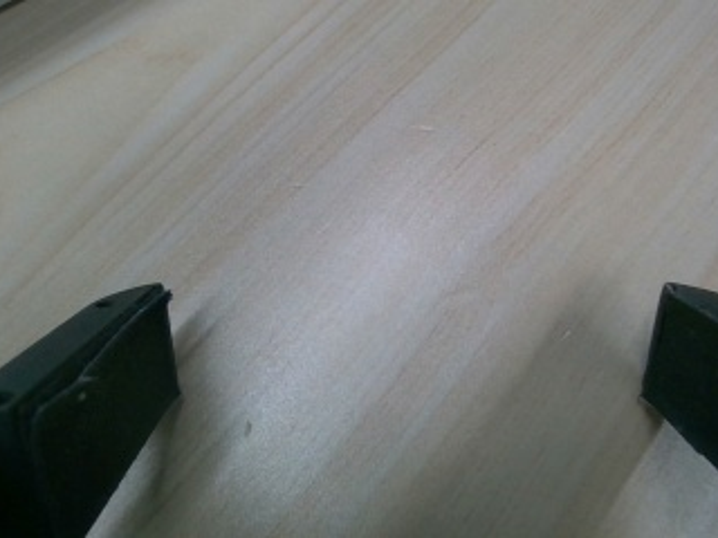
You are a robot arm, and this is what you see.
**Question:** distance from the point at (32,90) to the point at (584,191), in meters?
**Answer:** 0.140 meters

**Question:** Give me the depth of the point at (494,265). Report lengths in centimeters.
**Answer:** 10.8 centimeters

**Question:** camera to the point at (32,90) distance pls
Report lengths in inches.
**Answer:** 4.9 inches

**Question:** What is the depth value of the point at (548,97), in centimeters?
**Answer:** 12.5 centimeters

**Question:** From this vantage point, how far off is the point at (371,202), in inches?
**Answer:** 4.4 inches

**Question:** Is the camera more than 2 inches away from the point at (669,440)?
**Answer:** Yes

